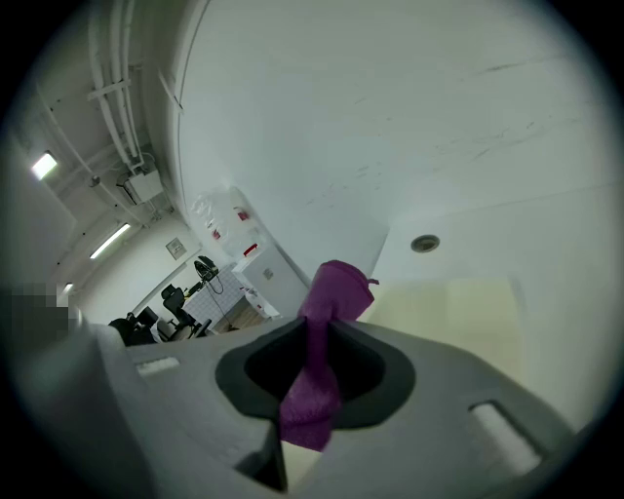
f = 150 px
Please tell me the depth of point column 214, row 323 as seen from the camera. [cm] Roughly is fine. 192 centimetres
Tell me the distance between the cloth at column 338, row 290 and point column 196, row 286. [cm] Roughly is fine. 313 centimetres
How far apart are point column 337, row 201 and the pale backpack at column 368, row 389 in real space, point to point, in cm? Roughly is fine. no pale backpack visible
